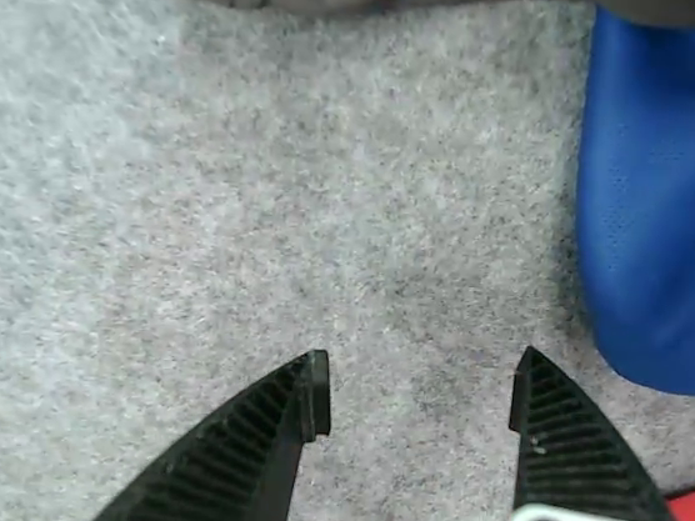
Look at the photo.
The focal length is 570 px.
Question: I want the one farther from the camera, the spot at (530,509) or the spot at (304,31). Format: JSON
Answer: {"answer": "spot at (304,31)"}

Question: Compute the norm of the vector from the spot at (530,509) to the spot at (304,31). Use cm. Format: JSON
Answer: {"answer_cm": 10.9}

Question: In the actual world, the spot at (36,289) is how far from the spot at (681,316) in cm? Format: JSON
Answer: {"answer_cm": 16.2}

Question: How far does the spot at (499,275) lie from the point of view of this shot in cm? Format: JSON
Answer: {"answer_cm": 15.5}

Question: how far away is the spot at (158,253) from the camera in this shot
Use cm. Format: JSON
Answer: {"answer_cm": 15.5}

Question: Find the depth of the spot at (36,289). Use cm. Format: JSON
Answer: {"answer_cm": 15.9}

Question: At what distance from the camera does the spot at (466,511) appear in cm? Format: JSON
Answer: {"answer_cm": 18.5}

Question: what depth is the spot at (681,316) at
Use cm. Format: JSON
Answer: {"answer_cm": 12.2}

